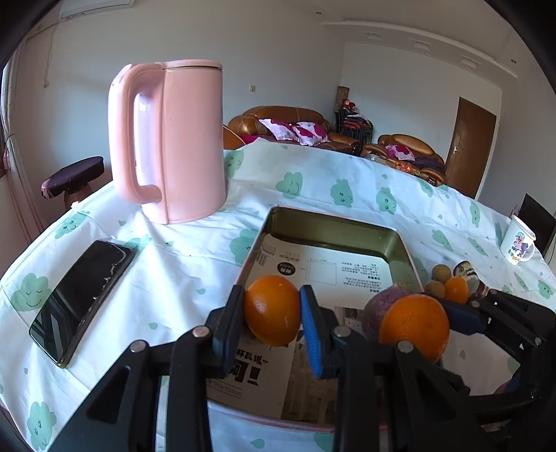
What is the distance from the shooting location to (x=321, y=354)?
6.8 centimetres

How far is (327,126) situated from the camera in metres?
3.34

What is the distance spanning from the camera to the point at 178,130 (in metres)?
0.21

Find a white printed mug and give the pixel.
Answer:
(517, 243)

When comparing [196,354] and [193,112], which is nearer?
[196,354]

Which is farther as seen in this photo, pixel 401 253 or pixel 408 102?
pixel 408 102

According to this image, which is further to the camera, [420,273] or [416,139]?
[416,139]

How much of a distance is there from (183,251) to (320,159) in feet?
0.99

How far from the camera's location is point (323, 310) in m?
0.09

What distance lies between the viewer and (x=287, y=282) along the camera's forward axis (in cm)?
11.7

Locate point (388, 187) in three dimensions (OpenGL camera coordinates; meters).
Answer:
(0.230, 0.099, -0.368)

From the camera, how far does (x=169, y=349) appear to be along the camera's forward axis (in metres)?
0.07

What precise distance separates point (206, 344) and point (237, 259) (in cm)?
14.7

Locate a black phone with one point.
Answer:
[82, 299]

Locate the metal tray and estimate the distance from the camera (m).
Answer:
(333,224), 0.232 m

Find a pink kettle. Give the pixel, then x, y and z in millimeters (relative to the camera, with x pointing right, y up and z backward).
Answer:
(177, 143), at (-111, 111, -215)

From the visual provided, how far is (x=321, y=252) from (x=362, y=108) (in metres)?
4.65

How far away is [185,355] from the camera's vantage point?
2.43 inches

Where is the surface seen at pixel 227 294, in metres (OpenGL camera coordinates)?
(-0.040, -0.050, -0.180)

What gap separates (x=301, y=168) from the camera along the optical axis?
0.37 meters

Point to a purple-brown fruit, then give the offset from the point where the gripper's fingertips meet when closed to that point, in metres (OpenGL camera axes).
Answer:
(376,308), offset (0.074, -0.015, -0.001)

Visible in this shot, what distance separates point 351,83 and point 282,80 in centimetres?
196.5
